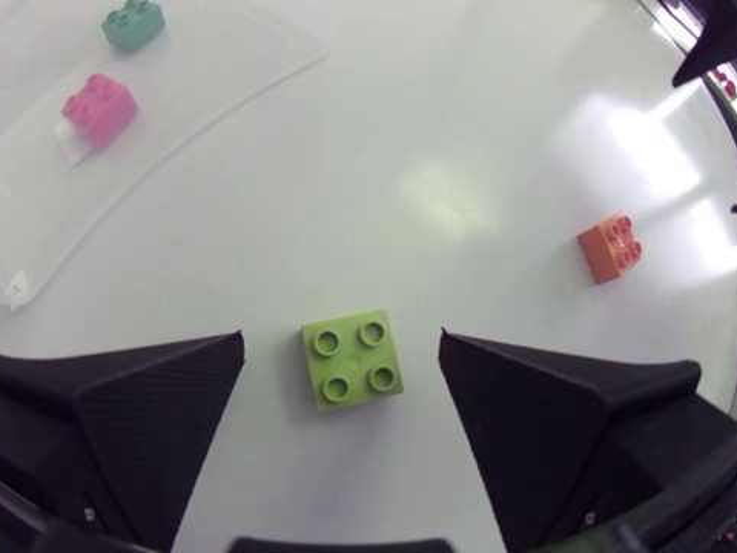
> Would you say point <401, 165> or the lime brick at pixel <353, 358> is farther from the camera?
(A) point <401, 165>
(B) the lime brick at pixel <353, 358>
(A) point <401, 165>
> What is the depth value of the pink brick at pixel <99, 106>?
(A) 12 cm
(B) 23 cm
(A) 12 cm
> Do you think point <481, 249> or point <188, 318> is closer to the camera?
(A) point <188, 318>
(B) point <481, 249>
(A) point <188, 318>
